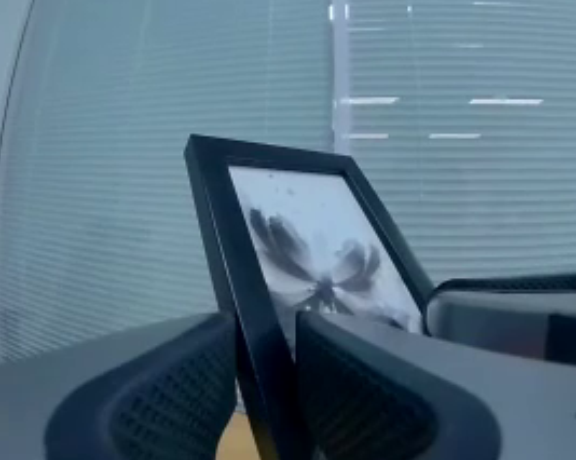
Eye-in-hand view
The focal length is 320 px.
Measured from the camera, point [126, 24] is 0.81 meters away.
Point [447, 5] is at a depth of 0.66 meters.
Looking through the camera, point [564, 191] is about 0.65 meters away.
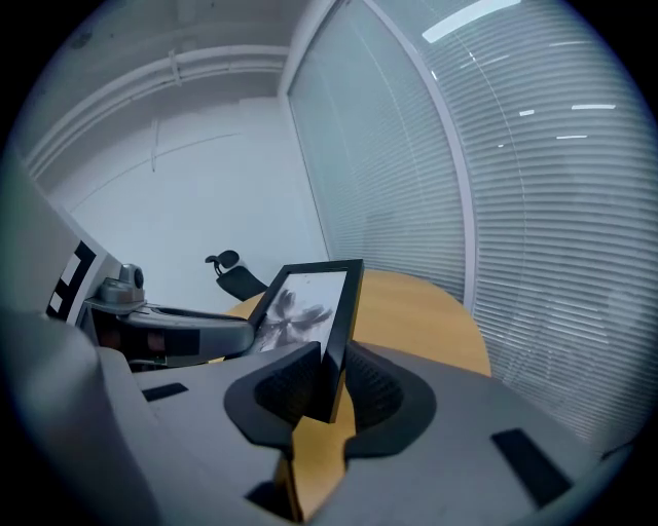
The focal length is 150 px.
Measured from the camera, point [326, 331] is 0.13 meters away.
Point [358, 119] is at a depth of 0.64 meters.
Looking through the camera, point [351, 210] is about 0.99 meters away.
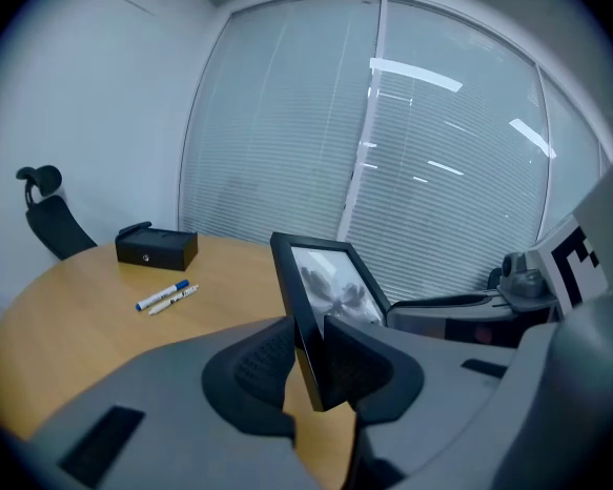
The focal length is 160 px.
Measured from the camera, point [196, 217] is 0.98 meters away.
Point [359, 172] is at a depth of 0.64 meters.
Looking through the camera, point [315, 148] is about 0.66 meters away.
